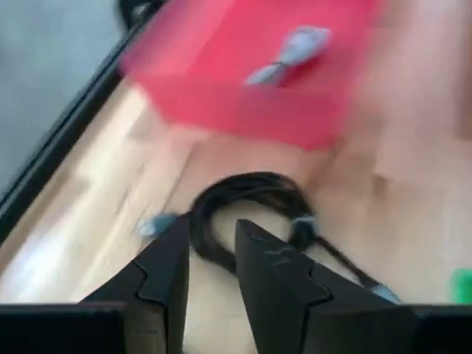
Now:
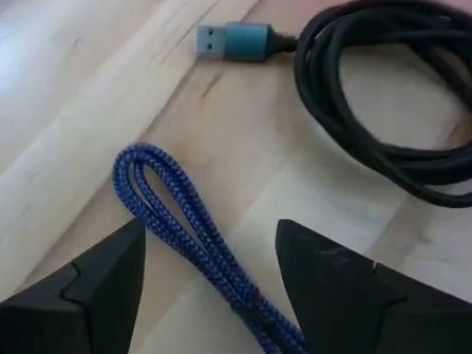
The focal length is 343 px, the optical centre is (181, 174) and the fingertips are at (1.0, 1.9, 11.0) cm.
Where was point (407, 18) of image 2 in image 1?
[239, 186]
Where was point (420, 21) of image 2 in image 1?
[248, 185]
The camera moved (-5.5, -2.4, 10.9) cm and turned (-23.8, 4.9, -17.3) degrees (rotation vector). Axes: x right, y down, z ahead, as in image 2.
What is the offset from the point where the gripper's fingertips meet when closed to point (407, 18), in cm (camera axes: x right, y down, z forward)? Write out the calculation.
Match in image 1: (239, 186)
Lens distortion: small
With the camera's turn undone = (239, 186) rotated by (23.8, -4.9, 17.3) degrees = (228, 54)
Shift in x = 228 - 407 = -179 px
Pixels from centre = 228 - 181 = 47 px
Depth = (focal length * move right - pixels from centre * move ahead) / shift = (343 * (-5.5) - 47 * 10.9) / (-179) = (-1886.5 - 512.3) / (-179) = -2398.8 / (-179) = 13.4 cm
Right of the camera = (x - centre x) * depth / focal length = (407 - 181) * 13.4 / 343 = 8.8 cm
Down from the camera = (y - centre y) * depth / focal length = (18 - 174) * 13.4 / 343 = -6.1 cm
Offset = (right, down, depth) - fingertips = (8.8, -6.1, 13.4) - (1.0, 1.9, 11.0) = (7.8, -8.0, 2.4) cm
Between the fingers? no
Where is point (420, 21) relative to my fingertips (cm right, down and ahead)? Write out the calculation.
Match in image 1: (248, 185)
Lens distortion: small
With the camera's turn undone = (248, 185) rotated by (23.8, -4.9, 17.3) degrees = (237, 56)
Shift in x = 237 - 420 = -183 px
Pixels from centre = 237 - 181 = 56 px
Depth = (focal length * move right - pixels from centre * move ahead) / shift = (343 * (-5.5) - 56 * 10.9) / (-183) = (-1886.5 - 610.4) / (-183) = -2496.9 / (-183) = 13.6 cm
Right of the camera: about 9.6 cm
Down from the camera: about -6.2 cm
Offset = (right, down, depth) - fingertips = (9.6, -6.2, 13.6) - (1.0, 1.9, 11.0) = (8.6, -8.1, 2.6) cm
Between the fingers? no
